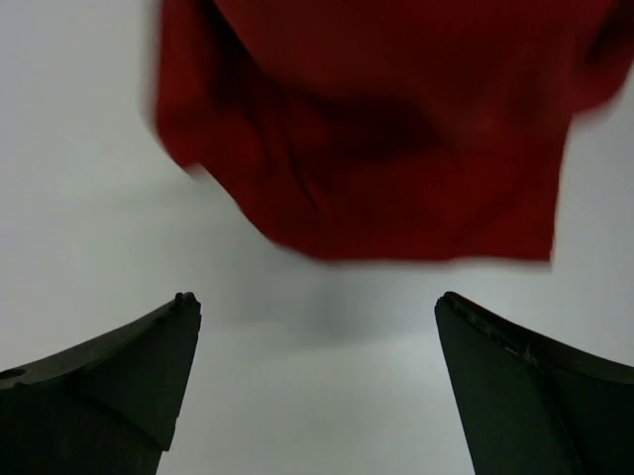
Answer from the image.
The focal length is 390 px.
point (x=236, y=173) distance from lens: 25.4 cm
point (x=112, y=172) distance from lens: 26.7 cm
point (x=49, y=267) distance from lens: 28.2 cm
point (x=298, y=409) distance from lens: 29.4 cm
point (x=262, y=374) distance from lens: 29.0 cm
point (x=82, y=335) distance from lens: 29.1 cm
